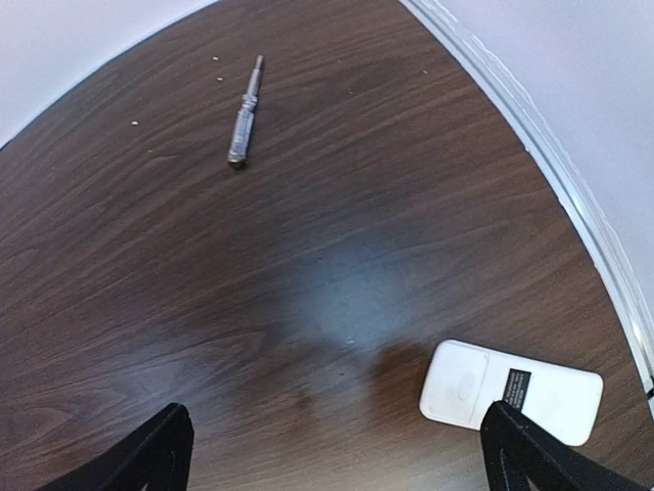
For the fingers to line up with the slim silvery-grey stick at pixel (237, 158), the hand should shift 8 cm left.
The camera's distance to the slim silvery-grey stick comes out to 28 cm.
Measured in the wrist cam image, the slim silvery-grey stick's vertical distance from the end effector's aim line is 4 cm up.
